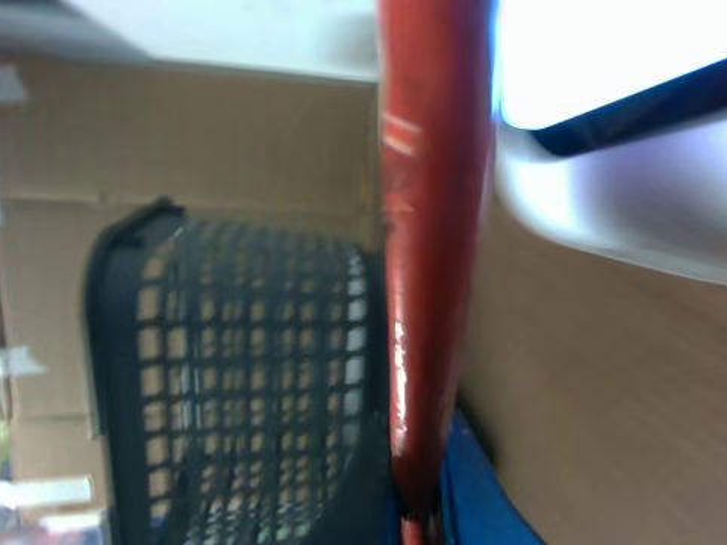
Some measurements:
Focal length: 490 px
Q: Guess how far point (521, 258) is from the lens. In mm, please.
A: 236 millimetres
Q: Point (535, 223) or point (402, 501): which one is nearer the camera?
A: Point (402, 501)
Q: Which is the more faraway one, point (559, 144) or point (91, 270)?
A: Point (91, 270)
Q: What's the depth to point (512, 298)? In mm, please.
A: 245 millimetres
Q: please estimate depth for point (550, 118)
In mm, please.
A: 202 millimetres
